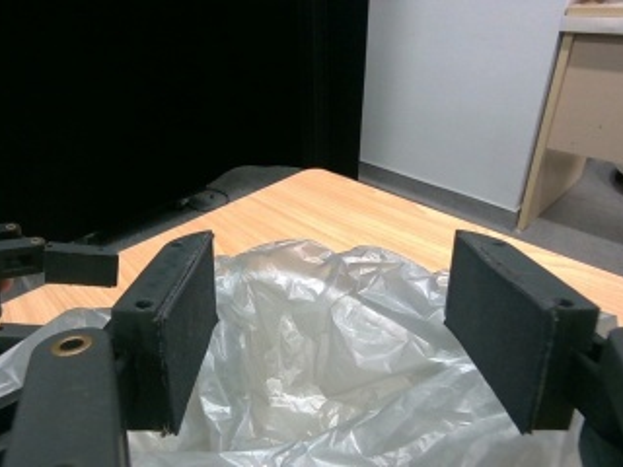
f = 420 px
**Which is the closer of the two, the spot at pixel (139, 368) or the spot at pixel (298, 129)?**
spot at pixel (139, 368)

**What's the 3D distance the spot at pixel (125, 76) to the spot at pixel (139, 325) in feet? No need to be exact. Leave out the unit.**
5

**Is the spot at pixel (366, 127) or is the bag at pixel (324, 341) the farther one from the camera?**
spot at pixel (366, 127)

